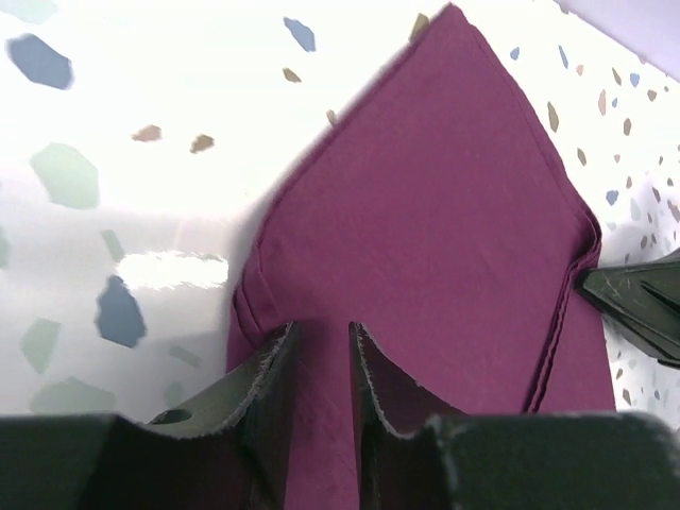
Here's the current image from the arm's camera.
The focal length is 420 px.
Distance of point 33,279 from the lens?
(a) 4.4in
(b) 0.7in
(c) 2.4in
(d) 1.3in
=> (a)
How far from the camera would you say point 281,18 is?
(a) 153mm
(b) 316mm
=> (a)
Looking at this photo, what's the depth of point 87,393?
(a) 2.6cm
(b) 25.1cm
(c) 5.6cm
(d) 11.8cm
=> (d)
